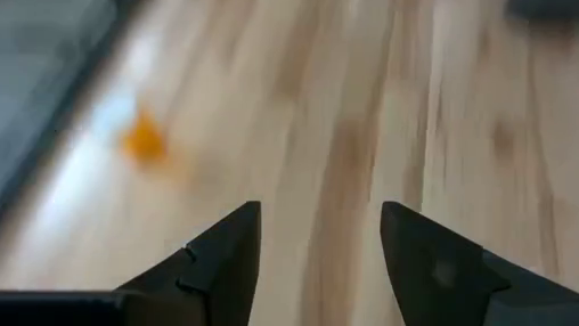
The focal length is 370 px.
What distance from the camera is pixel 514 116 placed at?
1.104 ft

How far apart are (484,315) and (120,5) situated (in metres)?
0.599

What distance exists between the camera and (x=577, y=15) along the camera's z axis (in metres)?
0.350

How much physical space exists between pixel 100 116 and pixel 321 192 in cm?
28.8

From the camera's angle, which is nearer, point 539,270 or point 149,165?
point 539,270

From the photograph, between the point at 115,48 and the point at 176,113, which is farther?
the point at 115,48

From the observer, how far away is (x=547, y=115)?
33.1 cm

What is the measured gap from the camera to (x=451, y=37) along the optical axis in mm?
400

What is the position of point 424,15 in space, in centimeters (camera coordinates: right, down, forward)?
(15.8, -17.3, 42.4)

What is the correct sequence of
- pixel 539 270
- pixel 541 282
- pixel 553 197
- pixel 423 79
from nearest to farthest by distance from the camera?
pixel 541 282, pixel 539 270, pixel 553 197, pixel 423 79

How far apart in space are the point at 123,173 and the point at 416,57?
1.109 ft

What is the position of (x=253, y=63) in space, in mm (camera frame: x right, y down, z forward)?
(-43, -119, 438)

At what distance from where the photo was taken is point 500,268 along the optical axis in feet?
0.218

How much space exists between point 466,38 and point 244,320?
407 mm

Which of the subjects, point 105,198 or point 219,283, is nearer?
point 219,283

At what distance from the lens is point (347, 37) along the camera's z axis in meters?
0.430

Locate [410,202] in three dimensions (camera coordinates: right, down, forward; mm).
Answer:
(104, 34, 316)

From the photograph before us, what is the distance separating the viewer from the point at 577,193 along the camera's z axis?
0.293 m

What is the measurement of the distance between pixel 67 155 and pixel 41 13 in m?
2.423

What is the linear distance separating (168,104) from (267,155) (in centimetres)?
14.8

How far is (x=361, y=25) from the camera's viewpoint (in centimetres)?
43.5

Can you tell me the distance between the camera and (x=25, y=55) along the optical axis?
6.801 feet

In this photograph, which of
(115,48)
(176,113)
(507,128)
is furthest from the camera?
(115,48)
